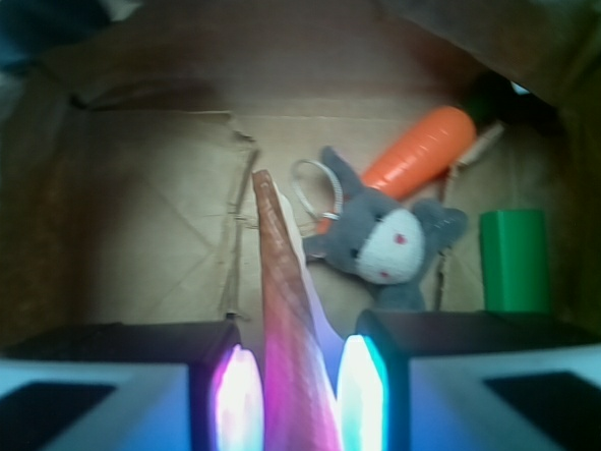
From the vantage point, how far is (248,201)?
17.2cm

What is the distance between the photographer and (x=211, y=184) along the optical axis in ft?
0.560

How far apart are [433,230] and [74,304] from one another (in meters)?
0.176

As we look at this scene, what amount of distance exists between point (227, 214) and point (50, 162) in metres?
0.091

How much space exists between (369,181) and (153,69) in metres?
0.122

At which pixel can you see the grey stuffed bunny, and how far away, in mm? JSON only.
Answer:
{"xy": [386, 238], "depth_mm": 133}

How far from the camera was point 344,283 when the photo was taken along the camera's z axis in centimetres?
17.2

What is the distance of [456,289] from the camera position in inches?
6.83

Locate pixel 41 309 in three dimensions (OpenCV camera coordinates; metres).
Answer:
(-0.126, 0.041, 0.151)

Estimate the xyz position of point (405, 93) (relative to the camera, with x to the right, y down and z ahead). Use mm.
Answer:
(58, -73, 185)

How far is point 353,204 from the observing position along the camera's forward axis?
143mm

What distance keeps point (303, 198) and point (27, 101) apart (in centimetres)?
12.8

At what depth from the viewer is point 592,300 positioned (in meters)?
0.148

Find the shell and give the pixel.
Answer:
(285, 352)

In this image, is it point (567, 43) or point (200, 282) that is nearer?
point (567, 43)

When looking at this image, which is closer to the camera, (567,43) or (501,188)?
(567,43)

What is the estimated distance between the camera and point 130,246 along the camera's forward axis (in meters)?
0.165

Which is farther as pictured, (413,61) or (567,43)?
(413,61)

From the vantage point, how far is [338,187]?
0.168 m
